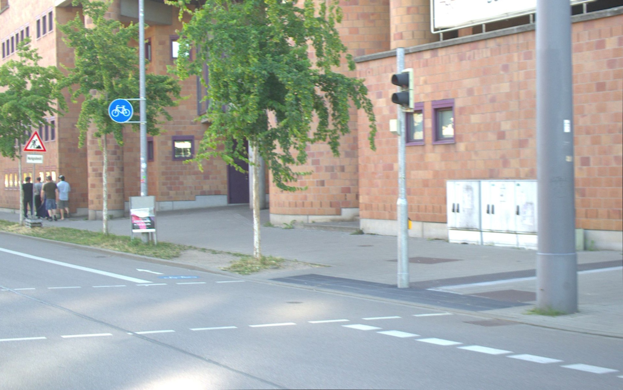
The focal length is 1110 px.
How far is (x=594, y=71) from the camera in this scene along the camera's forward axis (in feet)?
70.0

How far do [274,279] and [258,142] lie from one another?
8.56 ft

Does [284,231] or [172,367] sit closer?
[172,367]

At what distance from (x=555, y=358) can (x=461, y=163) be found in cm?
1494

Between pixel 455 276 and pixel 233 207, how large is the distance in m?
26.6

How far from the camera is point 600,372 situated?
31.8 feet

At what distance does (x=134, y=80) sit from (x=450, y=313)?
16.4 meters

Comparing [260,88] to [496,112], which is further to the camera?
[496,112]

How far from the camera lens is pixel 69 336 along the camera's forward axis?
40.3 ft

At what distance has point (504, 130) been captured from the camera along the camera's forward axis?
78.3ft

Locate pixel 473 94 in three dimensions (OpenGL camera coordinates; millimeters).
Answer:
(3667, 2138, -24824)

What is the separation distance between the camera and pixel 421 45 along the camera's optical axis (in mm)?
27328

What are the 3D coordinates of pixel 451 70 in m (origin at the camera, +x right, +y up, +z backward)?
(3.26, 2.76, -25.55)

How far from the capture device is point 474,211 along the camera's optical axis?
2419 centimetres

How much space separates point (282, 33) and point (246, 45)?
745mm

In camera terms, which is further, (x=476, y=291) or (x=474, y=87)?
(x=474, y=87)

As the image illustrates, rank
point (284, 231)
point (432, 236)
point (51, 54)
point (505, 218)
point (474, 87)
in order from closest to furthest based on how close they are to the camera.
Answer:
1. point (505, 218)
2. point (474, 87)
3. point (432, 236)
4. point (284, 231)
5. point (51, 54)

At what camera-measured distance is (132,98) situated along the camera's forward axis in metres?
29.5

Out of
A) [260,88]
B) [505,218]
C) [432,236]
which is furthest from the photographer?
[432,236]

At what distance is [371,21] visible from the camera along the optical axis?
3109cm

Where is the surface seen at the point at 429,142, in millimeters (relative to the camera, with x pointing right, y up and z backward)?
(2858, 1139, -26530)

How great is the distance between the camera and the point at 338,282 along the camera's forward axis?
1893 centimetres

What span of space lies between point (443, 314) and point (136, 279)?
27.3 feet
